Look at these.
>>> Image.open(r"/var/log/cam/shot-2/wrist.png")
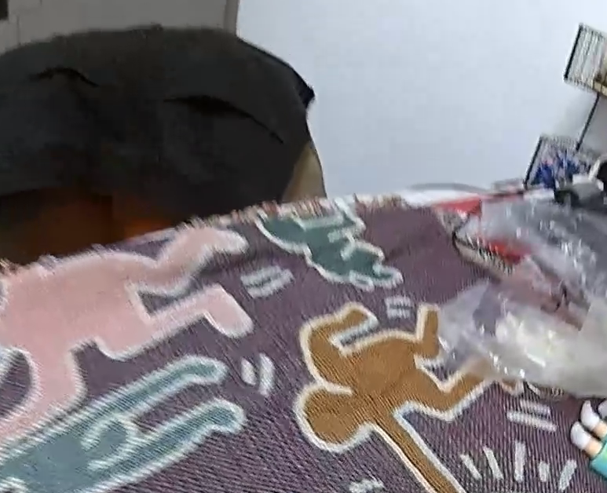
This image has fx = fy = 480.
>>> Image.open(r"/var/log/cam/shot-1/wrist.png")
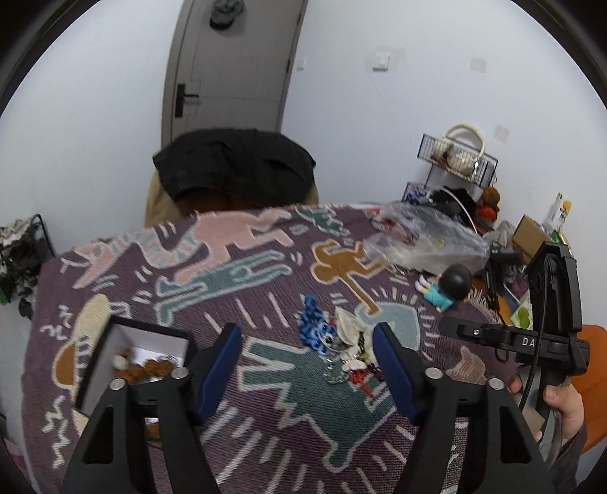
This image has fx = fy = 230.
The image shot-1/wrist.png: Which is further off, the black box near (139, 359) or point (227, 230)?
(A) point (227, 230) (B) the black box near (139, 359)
A
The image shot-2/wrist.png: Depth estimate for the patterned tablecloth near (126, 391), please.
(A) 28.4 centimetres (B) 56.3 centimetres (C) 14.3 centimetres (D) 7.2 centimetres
A
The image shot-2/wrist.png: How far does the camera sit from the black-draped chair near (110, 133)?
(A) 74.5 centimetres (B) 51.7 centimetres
B
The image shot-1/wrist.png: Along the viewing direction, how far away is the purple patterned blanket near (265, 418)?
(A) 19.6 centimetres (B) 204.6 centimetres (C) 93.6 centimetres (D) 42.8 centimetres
A
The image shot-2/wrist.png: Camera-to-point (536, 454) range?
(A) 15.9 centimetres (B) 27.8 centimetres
B
